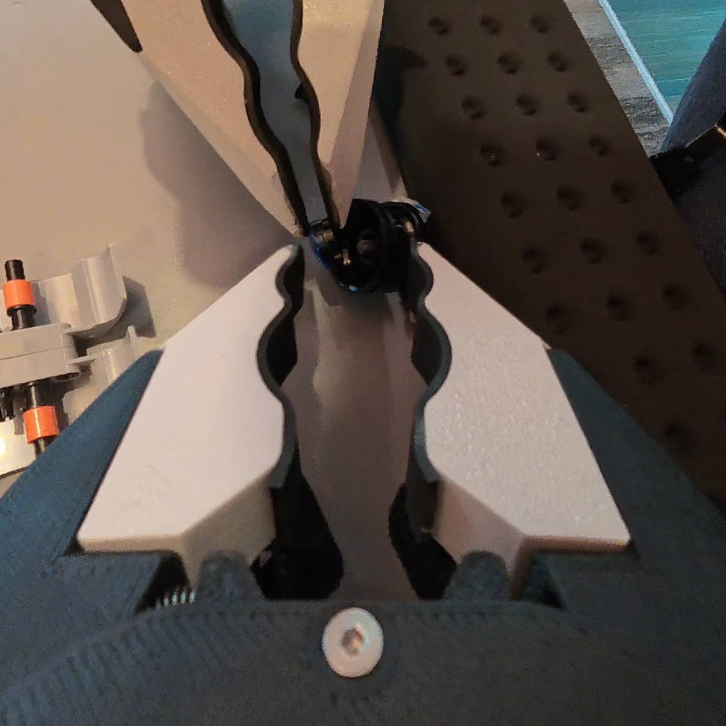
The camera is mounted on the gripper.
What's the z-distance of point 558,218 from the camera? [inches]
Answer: 6.7 in
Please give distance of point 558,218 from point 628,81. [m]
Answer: 2.109 m
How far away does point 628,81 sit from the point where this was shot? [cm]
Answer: 175.4 cm
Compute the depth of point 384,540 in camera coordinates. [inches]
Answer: 6.1 in
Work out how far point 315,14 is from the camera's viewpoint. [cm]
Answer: 10.9 cm
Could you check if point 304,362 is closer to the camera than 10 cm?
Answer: nope
